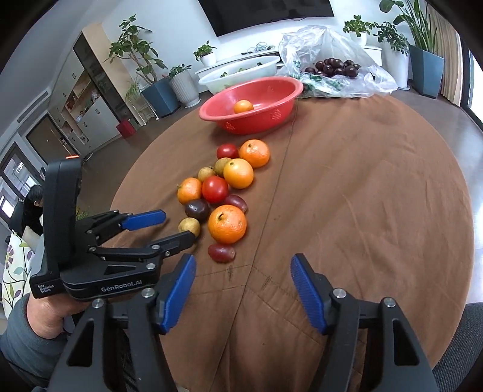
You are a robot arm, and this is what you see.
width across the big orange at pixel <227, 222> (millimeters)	38
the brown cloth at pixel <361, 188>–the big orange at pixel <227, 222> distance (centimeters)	14.9
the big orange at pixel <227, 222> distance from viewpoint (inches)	6.8
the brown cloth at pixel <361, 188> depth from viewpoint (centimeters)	17.2
